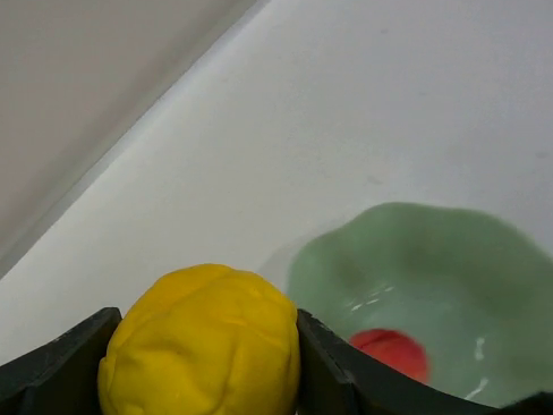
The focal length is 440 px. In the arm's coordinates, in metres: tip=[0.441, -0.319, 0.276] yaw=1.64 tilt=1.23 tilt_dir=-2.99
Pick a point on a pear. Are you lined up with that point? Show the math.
Pear: pixel (198, 389)
Spot straight below the gripper: (204, 319)
Gap right in the picture: about 0.009 m
Gap up in the picture: about -0.026 m
Picture right, in the arm's axes = (cos(yaw), sin(yaw)) = (cos(1.64), sin(1.64)) = (-0.069, 0.998)
Picture up, in the arm's axes = (-sin(yaw), cos(yaw)) = (-0.998, -0.069)
Move = gap right * picture right + gap up * picture up = 0.009 * (-0.069, 0.998) + (-0.026) * (-0.998, -0.069) = (0.025, 0.011) m
New position = tip + move = (0.441, -0.319) + (0.025, 0.011) = (0.466, -0.308) m
Distance to move = sqrt(0.025^2 + 0.011^2) = 0.027 m
Lined up (within 0.02 m)? 0.027 >= 0.02, so no
